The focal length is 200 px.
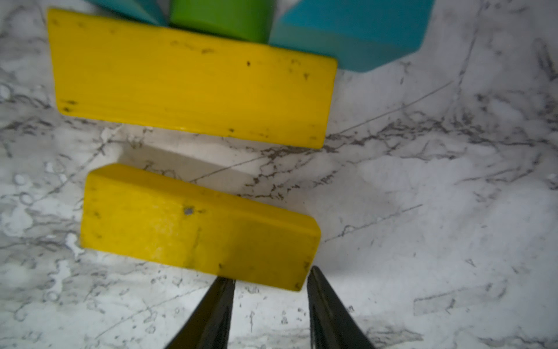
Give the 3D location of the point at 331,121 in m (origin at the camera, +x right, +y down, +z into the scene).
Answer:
(0.026, -0.020, 0.085)

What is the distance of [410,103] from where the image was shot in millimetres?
86

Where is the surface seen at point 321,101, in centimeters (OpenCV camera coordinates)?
(1.7, -2.2, 6.9)

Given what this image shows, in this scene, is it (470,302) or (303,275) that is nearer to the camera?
(303,275)

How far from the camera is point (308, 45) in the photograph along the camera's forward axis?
0.200ft

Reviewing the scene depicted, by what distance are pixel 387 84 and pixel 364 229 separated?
0.064 metres

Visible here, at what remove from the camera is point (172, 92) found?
0.208ft

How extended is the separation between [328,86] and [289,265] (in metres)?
0.067

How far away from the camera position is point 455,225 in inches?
4.08

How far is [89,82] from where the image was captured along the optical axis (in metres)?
0.061

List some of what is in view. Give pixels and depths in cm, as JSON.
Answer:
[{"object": "counter", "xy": [422, 212], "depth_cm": 10.0}]

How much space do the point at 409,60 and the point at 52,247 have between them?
175mm

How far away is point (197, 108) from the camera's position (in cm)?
6.5

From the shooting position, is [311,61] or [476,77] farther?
[476,77]

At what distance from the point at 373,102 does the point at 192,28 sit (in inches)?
2.92

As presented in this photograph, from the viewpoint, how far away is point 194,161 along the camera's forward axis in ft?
0.276

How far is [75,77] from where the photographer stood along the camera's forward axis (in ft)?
0.199
